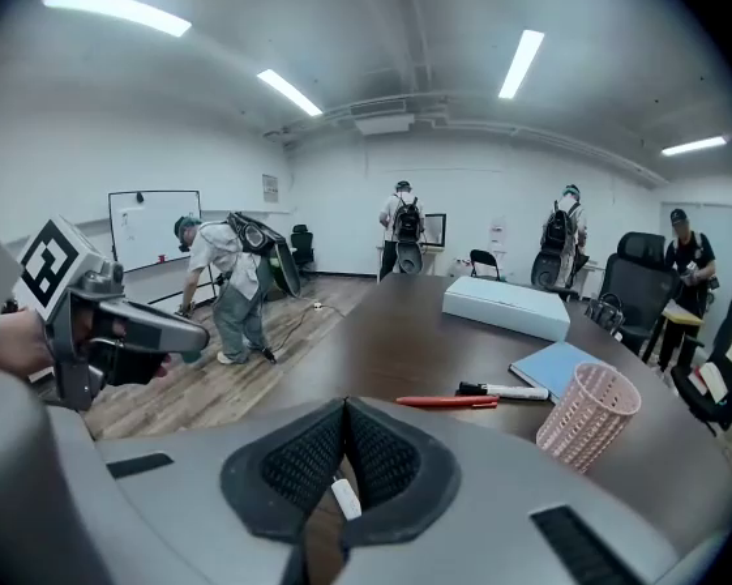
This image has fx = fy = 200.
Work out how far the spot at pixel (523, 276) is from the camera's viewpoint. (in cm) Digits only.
307
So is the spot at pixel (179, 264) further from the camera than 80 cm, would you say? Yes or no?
yes
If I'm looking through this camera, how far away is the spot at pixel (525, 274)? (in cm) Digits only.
306
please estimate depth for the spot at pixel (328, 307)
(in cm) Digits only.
266
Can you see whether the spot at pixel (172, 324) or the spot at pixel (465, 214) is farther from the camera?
spot at pixel (465, 214)
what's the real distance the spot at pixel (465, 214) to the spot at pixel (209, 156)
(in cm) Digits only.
431
